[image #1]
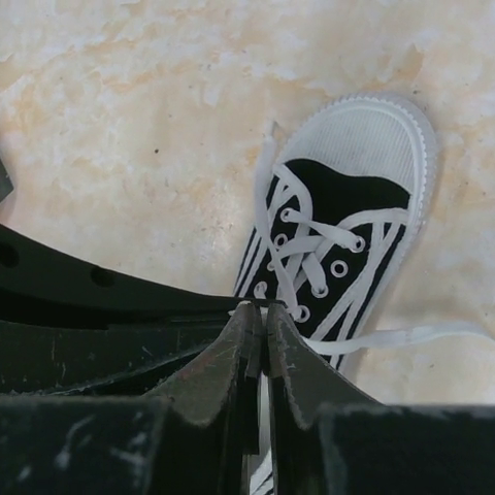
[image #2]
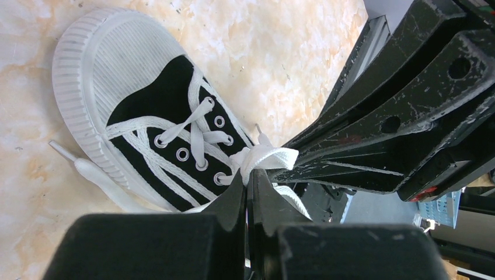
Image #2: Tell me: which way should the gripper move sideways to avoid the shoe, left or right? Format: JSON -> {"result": "right"}
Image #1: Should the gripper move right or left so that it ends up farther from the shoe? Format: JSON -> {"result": "left"}
